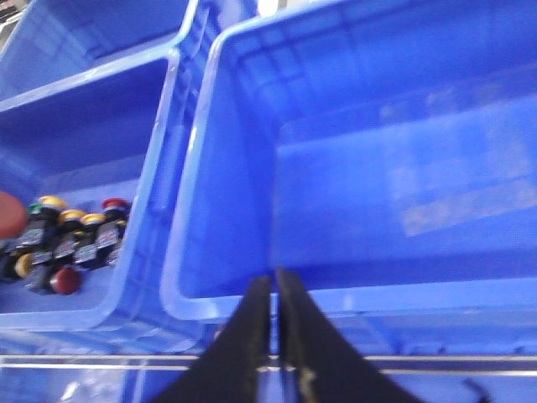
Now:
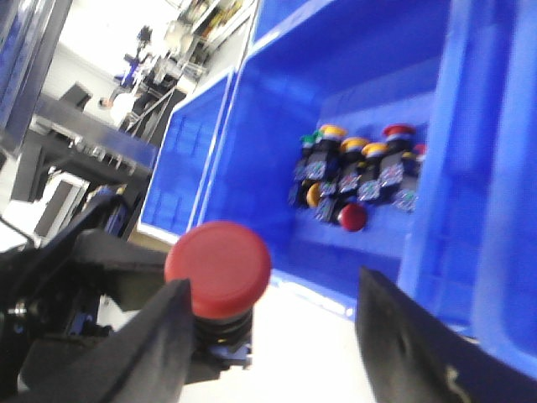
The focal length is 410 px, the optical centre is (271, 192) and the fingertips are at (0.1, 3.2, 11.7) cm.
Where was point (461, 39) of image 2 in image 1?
[161, 129]
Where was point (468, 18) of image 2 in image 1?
[167, 118]
